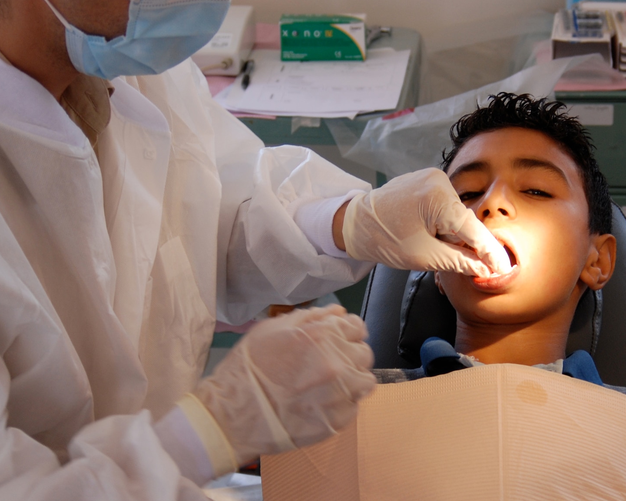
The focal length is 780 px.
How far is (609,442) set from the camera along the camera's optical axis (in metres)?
1.09

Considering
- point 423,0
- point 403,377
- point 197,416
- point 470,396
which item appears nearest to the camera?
point 197,416

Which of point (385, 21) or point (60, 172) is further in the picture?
point (385, 21)

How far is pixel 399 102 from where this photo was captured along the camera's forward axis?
2.20 metres

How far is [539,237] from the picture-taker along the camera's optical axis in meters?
1.30

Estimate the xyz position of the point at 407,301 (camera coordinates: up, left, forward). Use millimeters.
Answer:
(-99, -185, 1538)

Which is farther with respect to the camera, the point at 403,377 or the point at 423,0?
the point at 423,0

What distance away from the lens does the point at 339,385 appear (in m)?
0.92

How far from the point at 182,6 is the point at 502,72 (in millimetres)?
1977

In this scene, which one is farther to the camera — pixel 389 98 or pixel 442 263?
pixel 389 98

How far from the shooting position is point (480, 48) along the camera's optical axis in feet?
9.03

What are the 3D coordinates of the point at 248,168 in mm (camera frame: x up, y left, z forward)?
(152, 120, 1443)

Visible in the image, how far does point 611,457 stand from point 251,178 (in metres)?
0.75

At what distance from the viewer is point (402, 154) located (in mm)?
2113

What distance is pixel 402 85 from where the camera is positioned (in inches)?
89.7

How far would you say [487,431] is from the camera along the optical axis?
1.11 metres

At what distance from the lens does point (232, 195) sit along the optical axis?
4.65ft

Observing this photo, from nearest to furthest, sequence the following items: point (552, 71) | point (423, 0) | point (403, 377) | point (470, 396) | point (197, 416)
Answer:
point (197, 416)
point (470, 396)
point (403, 377)
point (552, 71)
point (423, 0)

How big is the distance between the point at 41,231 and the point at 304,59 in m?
1.61

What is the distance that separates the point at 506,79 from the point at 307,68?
24.2 inches

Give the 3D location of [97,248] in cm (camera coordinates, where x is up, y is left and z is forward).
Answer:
(0, 29, 106)

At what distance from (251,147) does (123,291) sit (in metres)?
0.46

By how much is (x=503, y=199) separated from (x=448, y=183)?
12cm
